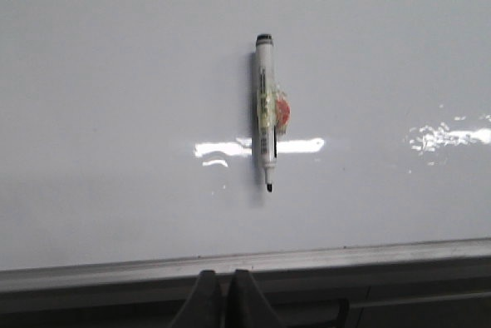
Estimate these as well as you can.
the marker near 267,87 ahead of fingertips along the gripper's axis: 25.9cm.
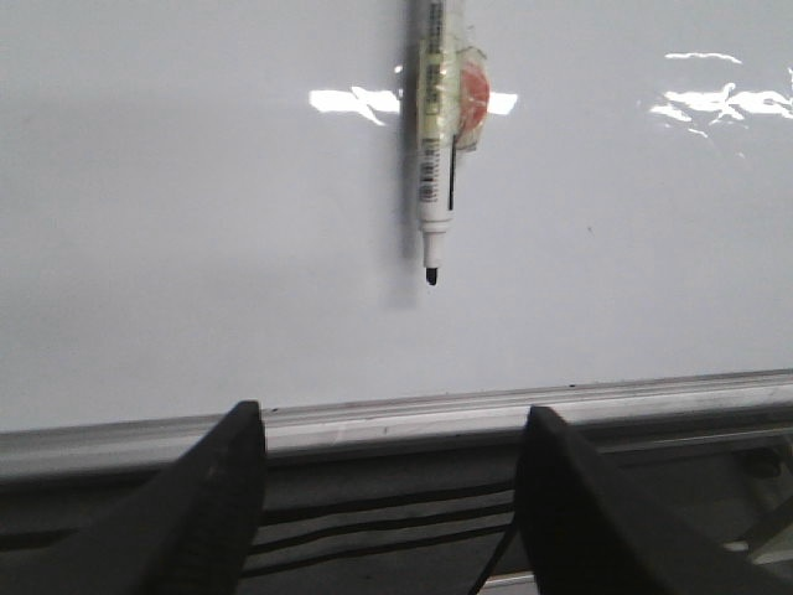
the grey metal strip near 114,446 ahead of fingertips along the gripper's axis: 11.7cm.
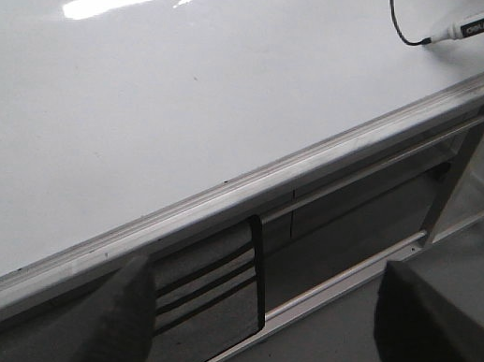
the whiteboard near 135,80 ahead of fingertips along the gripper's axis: 18.4cm.
